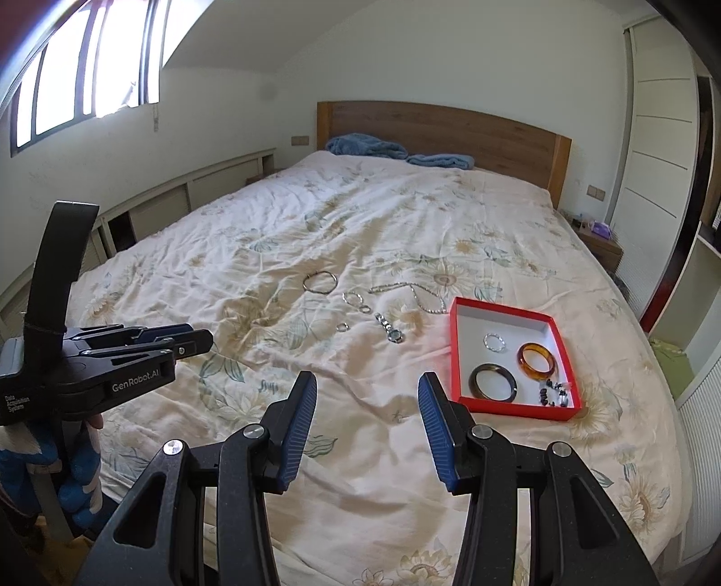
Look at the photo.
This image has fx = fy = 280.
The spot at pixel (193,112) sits 115.7 centimeters from the camera.
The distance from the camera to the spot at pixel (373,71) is 148.4 centimeters.
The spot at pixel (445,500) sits 23.7 centimeters from the camera.
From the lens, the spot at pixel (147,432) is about 22.6 centimeters away.
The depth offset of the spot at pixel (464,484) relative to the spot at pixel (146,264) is -55.3 centimeters.
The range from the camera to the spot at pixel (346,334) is 45.5 centimeters.
